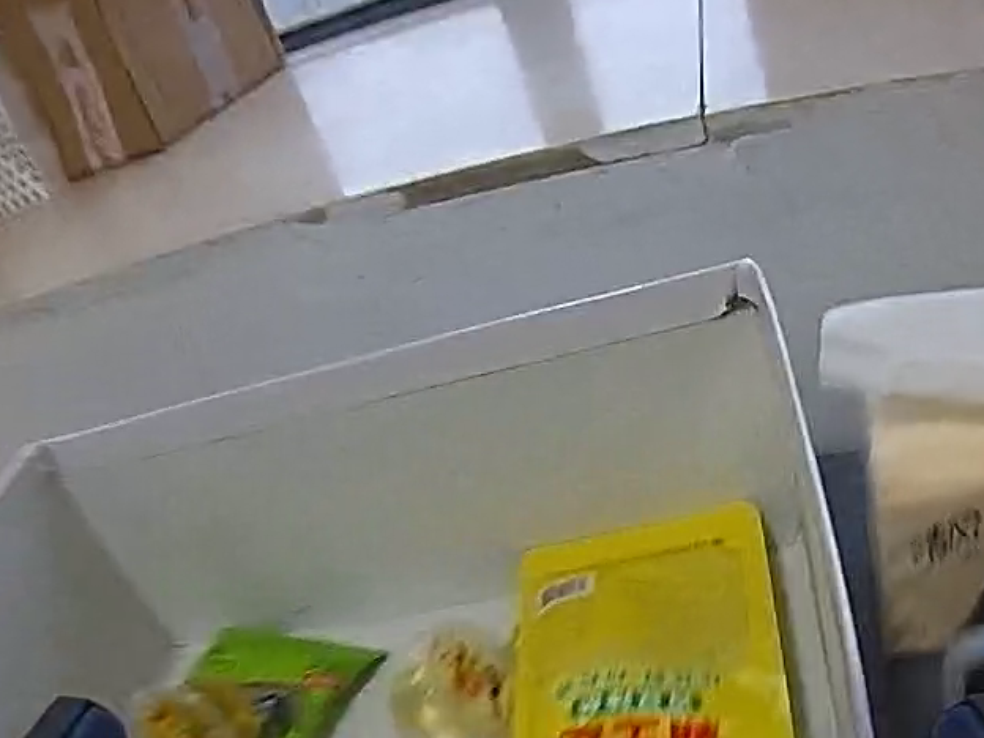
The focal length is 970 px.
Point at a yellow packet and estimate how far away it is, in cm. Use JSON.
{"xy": [647, 678], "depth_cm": 28.2}
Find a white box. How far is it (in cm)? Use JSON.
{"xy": [366, 502], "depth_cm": 34.9}
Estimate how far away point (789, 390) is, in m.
0.232
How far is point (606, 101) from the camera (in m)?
0.436
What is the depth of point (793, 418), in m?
0.227
